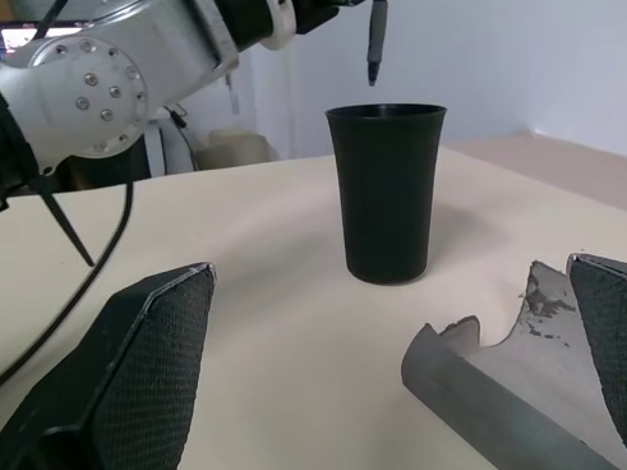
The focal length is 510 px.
estimated 3D distance, the point at (460, 323) to the black cup at (386, 189): 10.4 centimeters
the black cup at (386, 189) distance to camera: 33.3 centimeters
measured distance the point at (413, 222) to the point at (147, 423): 29.9 centimeters
extra depth of the point at (476, 289) over the point at (144, 299): 27.5 centimeters
closer to camera (the point at (147, 423) vs the point at (410, 454)): the point at (147, 423)
depth reading for the point at (413, 222): 35.1 centimeters
the point at (602, 346) depth estimate: 8.6 centimeters
